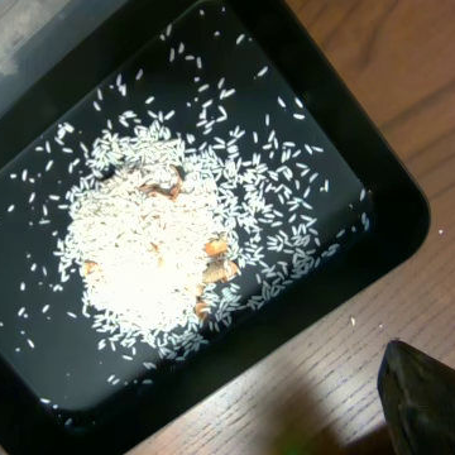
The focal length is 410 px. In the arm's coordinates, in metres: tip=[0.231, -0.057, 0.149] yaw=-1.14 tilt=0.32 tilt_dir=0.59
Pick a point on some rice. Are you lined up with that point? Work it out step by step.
Rice: at (149, 240)
Spot straight below the gripper: (186, 254)
Error right in the image ≈ -0.023 m
Error up in the image ≈ 0.008 m
Image right, in the arm's axes = (cos(yaw), sin(yaw)) = (cos(-1.14), sin(-1.14)) = (0.418, -0.909)
Image up, in the arm's axes = (-sin(yaw), cos(yaw)) = (0.909, 0.418)
Move = error right × image right + error up × image up = -0.023 × (0.418, -0.909) + 0.008 × (0.909, 0.418) = (-0.002, 0.024) m
Target = tip + move = (0.231, -0.057) + (-0.002, 0.024) = (0.229, -0.033) m
Distance to move = √((-0.002)² + 0.024²) = 0.024 m
Lined up (within 0.02 m)? 0.024 ≥ 0.02, so no
